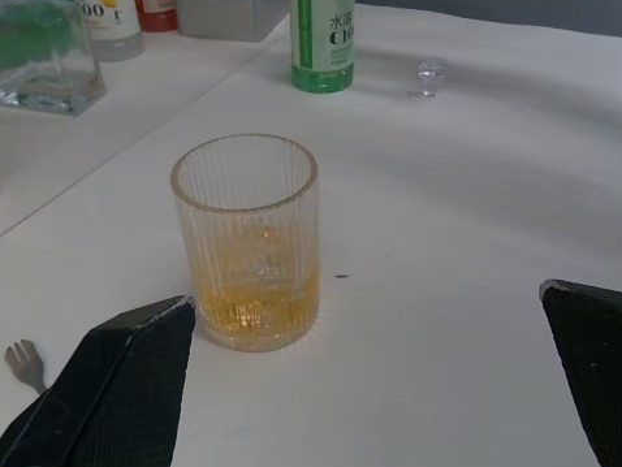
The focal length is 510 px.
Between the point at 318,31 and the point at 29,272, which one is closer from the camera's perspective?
the point at 29,272

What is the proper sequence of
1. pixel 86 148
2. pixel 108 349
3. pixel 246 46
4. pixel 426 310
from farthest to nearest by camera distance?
pixel 246 46
pixel 86 148
pixel 426 310
pixel 108 349

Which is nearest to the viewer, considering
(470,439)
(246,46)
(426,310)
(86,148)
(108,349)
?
(108,349)

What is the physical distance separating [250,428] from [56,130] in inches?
13.92

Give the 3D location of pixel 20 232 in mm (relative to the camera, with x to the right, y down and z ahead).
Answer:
(-204, -1, 359)

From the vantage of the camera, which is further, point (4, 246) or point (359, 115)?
point (359, 115)

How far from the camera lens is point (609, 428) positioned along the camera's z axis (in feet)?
0.251

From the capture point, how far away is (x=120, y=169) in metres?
0.414

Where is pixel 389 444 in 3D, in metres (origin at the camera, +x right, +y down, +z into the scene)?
(0.035, 0.095, 0.227)

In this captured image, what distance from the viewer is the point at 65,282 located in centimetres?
31.8

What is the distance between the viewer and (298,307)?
0.851 feet

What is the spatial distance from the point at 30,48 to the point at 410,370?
41.3 centimetres

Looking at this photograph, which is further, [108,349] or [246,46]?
[246,46]

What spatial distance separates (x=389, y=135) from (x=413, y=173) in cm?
5.9

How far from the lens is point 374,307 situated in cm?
29.2

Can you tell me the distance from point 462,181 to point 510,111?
0.429ft

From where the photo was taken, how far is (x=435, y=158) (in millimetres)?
413

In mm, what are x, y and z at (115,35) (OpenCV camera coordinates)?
(-206, -207, 546)

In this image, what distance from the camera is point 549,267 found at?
12.33 inches

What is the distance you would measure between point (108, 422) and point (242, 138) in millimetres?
208

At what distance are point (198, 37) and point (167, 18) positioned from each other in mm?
46

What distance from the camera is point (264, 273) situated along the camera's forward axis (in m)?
0.234

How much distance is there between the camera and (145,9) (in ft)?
2.010
